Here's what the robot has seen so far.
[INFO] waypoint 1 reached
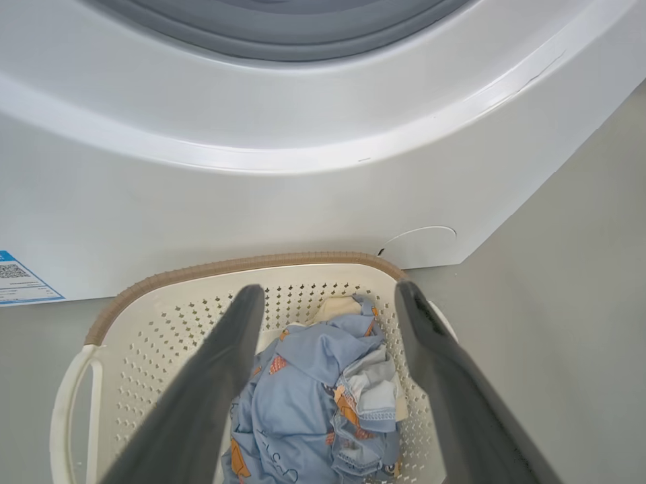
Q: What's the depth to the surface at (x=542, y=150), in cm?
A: 30.0
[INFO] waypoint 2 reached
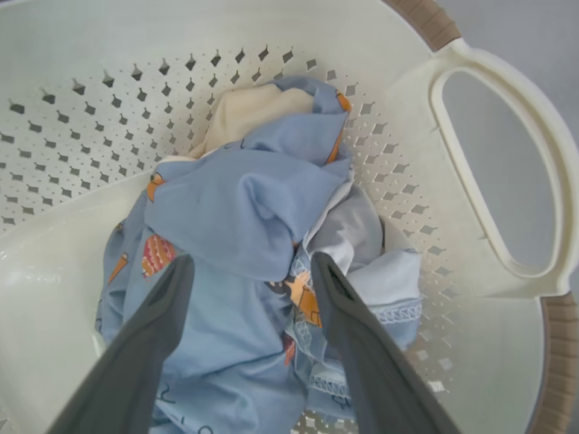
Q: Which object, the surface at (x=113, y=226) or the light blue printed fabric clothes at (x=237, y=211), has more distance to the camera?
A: surface at (x=113, y=226)
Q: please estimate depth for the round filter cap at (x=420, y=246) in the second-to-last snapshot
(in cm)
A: 43.1
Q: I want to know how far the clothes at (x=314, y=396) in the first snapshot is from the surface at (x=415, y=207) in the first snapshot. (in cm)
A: 20.9
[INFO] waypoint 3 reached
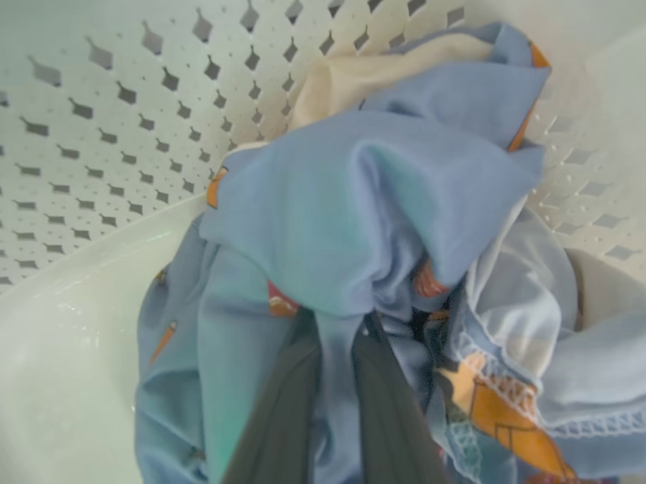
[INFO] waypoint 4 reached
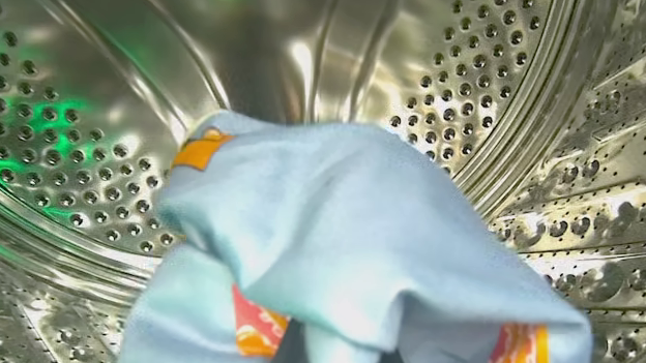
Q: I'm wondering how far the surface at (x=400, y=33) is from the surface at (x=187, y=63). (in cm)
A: 15.3
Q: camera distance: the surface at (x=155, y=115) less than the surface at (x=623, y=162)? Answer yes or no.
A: no
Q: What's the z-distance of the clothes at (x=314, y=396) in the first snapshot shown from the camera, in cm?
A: 30.5
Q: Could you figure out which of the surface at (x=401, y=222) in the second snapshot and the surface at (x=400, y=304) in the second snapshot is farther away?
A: surface at (x=401, y=222) in the second snapshot
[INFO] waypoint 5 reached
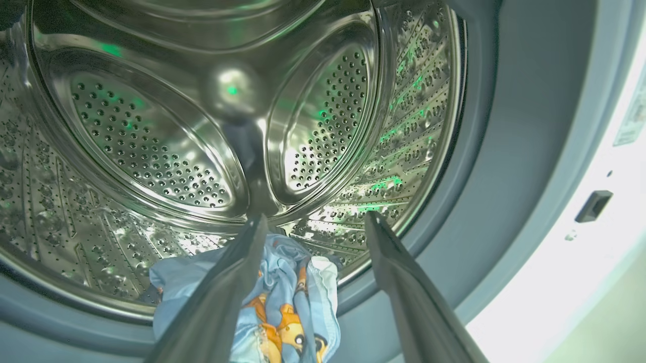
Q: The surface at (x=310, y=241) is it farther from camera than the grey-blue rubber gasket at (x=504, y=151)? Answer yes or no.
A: yes
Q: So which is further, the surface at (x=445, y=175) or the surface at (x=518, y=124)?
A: surface at (x=445, y=175)
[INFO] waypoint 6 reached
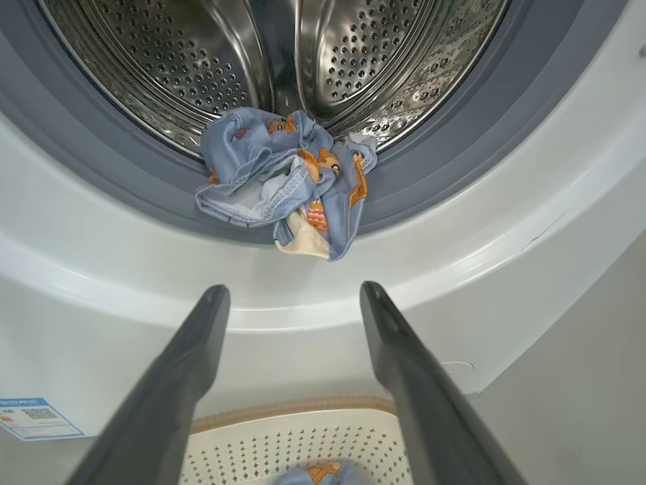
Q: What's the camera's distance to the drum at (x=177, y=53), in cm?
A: 46.7
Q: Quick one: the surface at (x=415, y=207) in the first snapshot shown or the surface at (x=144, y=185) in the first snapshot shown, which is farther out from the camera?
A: surface at (x=415, y=207) in the first snapshot shown
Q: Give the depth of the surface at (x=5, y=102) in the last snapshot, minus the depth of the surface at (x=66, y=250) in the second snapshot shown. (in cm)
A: -5.3
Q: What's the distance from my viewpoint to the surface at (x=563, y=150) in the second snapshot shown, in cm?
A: 11.6
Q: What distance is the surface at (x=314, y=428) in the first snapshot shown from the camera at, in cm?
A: 30.4
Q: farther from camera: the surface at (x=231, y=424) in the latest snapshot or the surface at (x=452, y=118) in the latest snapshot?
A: surface at (x=231, y=424) in the latest snapshot
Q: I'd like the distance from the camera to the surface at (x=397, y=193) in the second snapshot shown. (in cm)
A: 17.3
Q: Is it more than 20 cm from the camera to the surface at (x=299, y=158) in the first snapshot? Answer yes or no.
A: yes
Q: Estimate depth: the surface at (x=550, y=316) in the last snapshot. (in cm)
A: 36.6
